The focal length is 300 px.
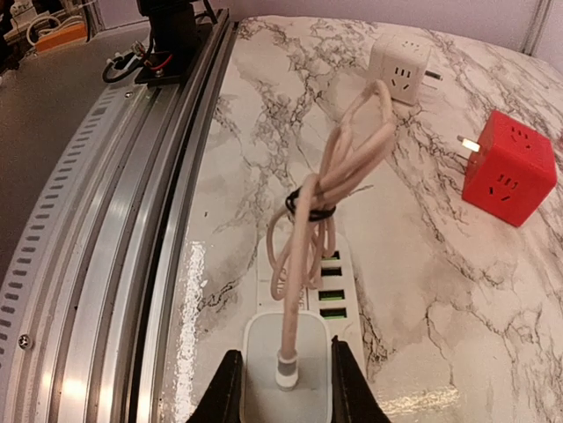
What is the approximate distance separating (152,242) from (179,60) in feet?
0.865

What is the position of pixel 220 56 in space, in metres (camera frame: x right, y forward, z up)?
(-0.072, 0.366, 0.204)

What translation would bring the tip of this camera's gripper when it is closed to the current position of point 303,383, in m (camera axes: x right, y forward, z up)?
(0.008, -0.012, -0.001)

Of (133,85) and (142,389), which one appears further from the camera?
(133,85)

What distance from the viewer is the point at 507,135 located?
172mm

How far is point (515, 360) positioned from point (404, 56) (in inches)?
10.76

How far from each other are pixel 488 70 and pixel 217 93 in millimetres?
424

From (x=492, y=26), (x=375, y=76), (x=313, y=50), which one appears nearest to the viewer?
(x=375, y=76)

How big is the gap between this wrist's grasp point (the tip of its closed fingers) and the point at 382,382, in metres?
0.083

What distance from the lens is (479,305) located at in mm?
160

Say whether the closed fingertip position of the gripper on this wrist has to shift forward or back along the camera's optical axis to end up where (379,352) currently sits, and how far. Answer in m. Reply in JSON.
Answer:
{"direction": "forward", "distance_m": 0.056}

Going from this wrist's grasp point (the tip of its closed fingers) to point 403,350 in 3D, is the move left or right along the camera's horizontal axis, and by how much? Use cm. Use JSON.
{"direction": "right", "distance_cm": 7.1}

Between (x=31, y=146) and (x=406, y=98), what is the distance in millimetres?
430

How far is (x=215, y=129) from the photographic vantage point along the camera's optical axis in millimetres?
267

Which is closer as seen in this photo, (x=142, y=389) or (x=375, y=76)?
(x=142, y=389)

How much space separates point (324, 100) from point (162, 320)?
0.814 ft

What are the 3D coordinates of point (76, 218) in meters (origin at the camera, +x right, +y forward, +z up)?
(-0.160, 0.210, -0.007)

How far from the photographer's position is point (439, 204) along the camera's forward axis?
210mm

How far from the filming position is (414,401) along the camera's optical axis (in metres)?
0.130

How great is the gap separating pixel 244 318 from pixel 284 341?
0.309ft

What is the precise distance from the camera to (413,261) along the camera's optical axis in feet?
0.599

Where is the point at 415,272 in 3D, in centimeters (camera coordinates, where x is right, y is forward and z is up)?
(9.0, 17.8, -4.0)

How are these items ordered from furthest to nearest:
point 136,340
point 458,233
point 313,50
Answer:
1. point 313,50
2. point 458,233
3. point 136,340

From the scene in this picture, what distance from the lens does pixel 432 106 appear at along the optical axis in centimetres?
29.1

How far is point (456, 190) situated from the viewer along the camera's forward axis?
21.8cm

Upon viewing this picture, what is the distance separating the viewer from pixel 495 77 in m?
0.355

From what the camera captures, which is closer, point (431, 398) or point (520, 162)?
point (431, 398)
